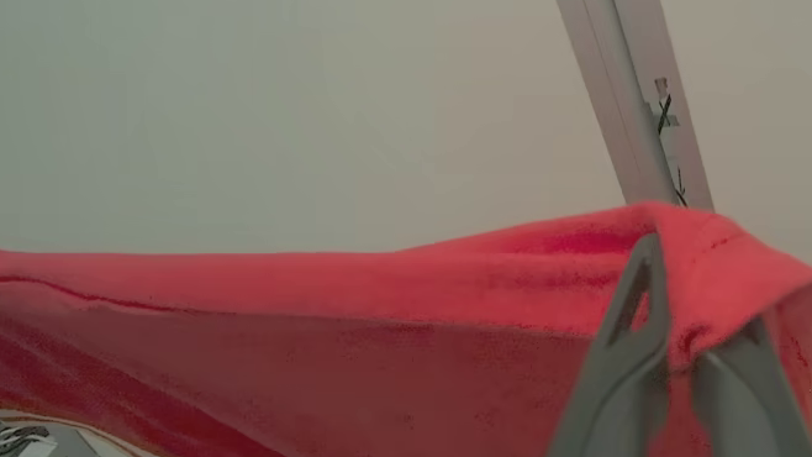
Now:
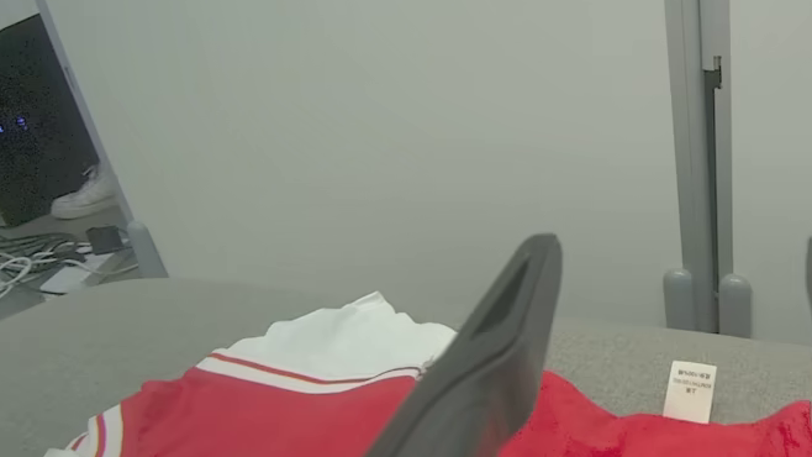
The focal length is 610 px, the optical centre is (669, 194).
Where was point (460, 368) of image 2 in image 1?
on the gripper
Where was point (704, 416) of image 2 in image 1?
out of view
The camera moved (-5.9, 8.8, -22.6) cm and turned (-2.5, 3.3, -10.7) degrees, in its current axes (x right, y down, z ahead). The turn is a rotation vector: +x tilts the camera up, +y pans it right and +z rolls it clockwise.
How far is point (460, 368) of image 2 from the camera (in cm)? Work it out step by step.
Match in image 1: it moves with the camera, so can't triangulate
Estimated depth ≈ 7.5 cm
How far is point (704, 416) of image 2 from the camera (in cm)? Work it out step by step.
Match in image 1: out of view, so can't triangulate
Estimated depth ≈ 33.2 cm
